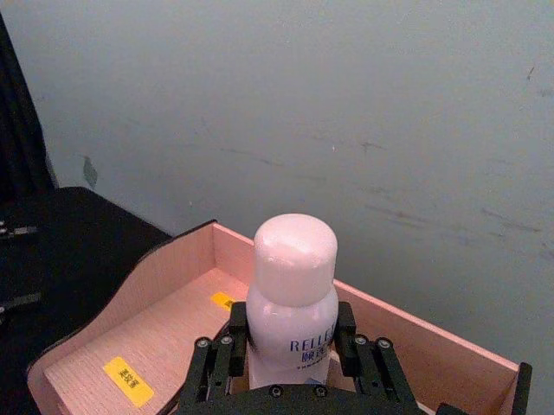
Looking at this photo, what's the depth of the point at (308, 341)?
Answer: 5.5 inches
In this picture, how far from the camera is the point at (181, 150)?
Answer: 19.5 inches
The point at (202, 38) is how far from the point at (181, 150)?
Answer: 6.4 inches
How long would a straight line from the point at (229, 124) to the point at (366, 55) be?
Answer: 7.4 inches
Between the point at (420, 327) and the point at (308, 341), how far is it?
Answer: 4.9 inches
How much distance separates the camera from the point at (202, 38)?
Answer: 15.3 inches
